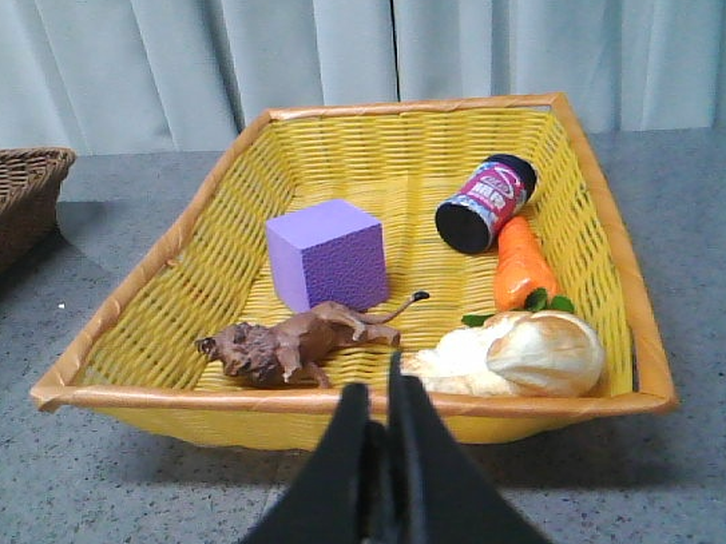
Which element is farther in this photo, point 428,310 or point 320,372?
point 428,310

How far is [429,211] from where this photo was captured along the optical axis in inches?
22.16

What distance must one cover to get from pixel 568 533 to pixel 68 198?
60.6 centimetres

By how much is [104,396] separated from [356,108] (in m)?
0.384

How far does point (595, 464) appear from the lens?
0.326 m

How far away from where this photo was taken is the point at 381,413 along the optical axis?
99 mm

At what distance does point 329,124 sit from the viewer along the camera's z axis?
608mm

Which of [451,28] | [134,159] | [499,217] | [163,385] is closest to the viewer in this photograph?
[163,385]

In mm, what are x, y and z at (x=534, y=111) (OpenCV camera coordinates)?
(153, -143, 583)

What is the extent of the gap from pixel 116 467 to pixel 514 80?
550mm

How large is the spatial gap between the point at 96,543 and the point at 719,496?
28.9cm

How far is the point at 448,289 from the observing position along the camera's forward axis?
1.521 feet

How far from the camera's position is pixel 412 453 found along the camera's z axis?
87 millimetres

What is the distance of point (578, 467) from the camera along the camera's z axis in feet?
1.071

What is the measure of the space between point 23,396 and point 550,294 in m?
0.329

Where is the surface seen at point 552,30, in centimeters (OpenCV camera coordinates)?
(19.4, -24.7, 66.6)

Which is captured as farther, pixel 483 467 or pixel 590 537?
pixel 483 467

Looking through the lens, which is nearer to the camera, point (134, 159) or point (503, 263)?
point (503, 263)

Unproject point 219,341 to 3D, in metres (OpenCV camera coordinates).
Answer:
(-0.082, 0.040, 0.382)

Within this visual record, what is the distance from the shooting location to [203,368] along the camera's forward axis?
1.355 feet

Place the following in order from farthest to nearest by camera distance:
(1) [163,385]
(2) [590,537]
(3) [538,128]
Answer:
(3) [538,128] > (1) [163,385] > (2) [590,537]

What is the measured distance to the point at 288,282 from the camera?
0.441 m
